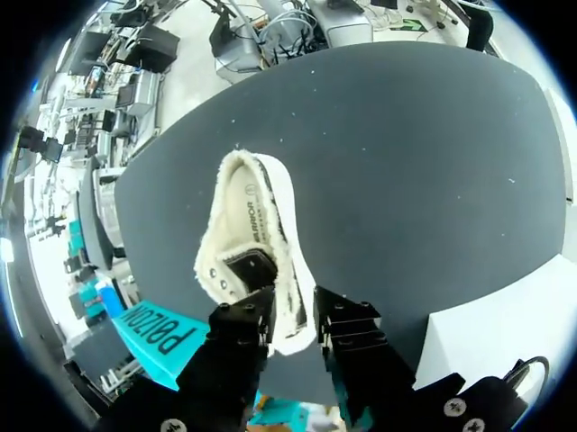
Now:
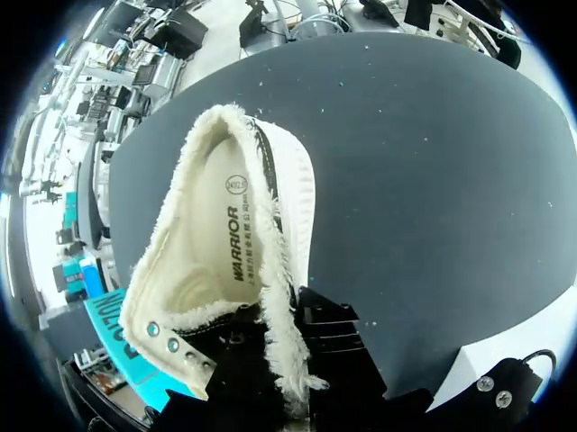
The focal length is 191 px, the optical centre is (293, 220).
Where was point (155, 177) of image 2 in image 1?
[162, 203]
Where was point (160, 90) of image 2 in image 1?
[143, 107]
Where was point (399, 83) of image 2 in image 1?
[341, 103]
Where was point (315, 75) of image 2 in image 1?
[272, 109]
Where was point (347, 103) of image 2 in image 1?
[298, 131]
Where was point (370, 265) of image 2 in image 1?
[330, 251]
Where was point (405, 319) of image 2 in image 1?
[368, 290]
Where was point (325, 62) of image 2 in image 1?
[279, 95]
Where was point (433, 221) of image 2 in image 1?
[375, 215]
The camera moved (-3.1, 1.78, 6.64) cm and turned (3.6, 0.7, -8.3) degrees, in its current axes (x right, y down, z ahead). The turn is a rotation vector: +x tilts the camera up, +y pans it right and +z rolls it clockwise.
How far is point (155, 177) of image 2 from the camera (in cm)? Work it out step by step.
Match in image 1: (162, 203)
Lens distortion: too large to triangulate
Depth ~ 24.5 cm
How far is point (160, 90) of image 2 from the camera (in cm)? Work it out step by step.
Match in image 1: (143, 107)
Lens distortion: too large to triangulate
Depth ~ 109.4 cm
